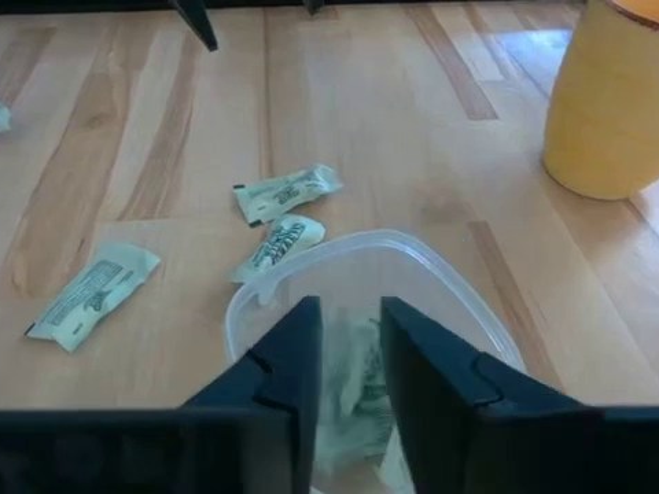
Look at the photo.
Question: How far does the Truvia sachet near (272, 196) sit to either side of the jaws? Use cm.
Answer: 3.6 cm to the left.

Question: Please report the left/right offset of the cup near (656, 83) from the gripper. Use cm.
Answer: 14.3 cm to the right.

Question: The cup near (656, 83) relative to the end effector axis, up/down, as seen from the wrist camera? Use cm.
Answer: 5.4 cm up.

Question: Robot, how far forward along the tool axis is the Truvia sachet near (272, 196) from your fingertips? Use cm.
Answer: About 15.7 cm.

